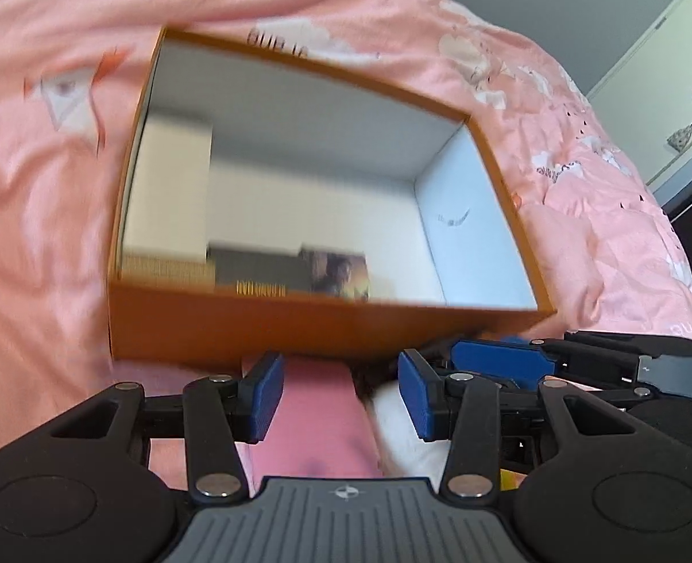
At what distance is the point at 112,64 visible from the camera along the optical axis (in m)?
0.312

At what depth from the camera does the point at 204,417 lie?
0.085 meters

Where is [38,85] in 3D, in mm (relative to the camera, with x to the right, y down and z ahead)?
(-266, -164, 270)

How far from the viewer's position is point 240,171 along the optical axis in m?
0.366

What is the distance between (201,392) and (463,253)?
1.085 ft

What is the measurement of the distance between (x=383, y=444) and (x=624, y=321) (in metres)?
0.327

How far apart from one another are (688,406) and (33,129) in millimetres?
425

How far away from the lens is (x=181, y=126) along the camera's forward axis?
12.73 inches

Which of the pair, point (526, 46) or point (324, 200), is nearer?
point (324, 200)

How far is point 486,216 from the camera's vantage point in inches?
14.40

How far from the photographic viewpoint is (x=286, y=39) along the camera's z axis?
0.451 meters

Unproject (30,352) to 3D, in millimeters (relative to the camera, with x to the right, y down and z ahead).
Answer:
(-185, 45, 200)

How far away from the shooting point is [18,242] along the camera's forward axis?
0.227 m

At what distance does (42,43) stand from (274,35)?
0.268 m

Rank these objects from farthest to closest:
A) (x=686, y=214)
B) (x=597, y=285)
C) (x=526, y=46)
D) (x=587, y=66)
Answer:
(x=587, y=66) → (x=686, y=214) → (x=526, y=46) → (x=597, y=285)

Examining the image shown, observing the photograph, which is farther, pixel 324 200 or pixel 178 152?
pixel 324 200

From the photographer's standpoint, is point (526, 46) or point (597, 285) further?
point (526, 46)

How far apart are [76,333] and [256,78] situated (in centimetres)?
23.4

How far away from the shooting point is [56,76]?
0.922 ft

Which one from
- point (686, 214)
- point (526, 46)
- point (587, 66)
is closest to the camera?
point (526, 46)

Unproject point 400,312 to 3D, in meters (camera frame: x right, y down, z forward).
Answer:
(0.030, 0.017, 0.232)

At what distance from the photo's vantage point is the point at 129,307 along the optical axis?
0.180 metres

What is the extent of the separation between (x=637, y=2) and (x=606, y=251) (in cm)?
236.9
